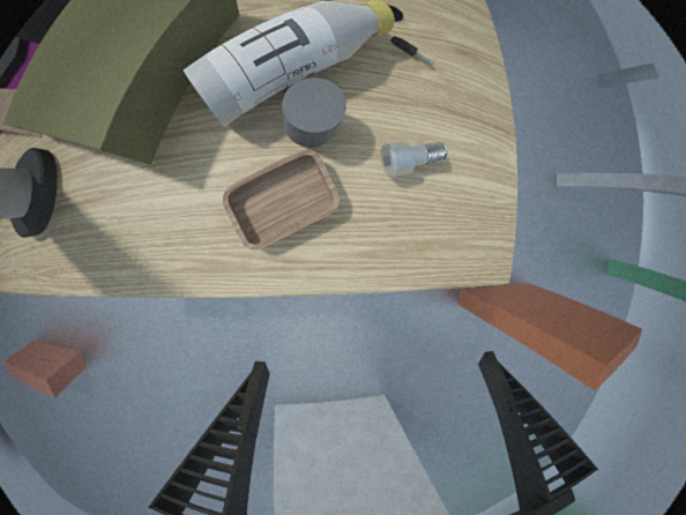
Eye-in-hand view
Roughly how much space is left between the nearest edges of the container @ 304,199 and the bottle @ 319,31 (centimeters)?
about 3.8 centimeters

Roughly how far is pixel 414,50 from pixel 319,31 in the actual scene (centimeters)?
about 9.5 centimeters

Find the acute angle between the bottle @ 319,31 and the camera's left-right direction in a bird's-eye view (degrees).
about 34°

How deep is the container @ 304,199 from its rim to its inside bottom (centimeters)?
about 1.2 centimeters

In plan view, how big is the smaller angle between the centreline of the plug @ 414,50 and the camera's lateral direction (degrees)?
about 28°

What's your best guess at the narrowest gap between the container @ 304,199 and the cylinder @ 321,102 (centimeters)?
about 0.6 centimeters

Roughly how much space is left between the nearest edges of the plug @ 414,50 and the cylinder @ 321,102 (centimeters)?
about 8.8 centimeters

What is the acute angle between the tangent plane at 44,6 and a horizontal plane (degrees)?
about 82°

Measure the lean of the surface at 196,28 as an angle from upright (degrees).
about 0°

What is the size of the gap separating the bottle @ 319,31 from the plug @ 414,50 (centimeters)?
about 1.2 centimeters

